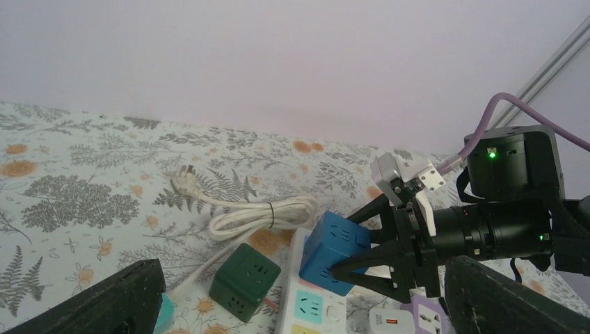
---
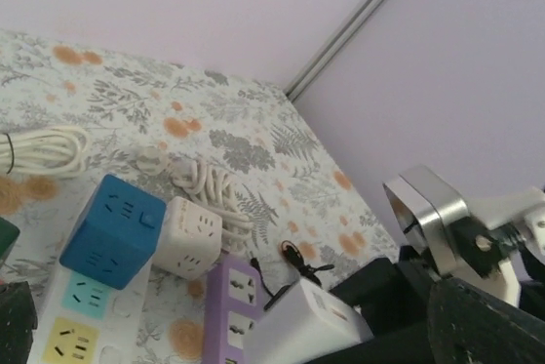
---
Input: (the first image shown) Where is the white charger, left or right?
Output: Right.
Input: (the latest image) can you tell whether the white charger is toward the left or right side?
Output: Left.
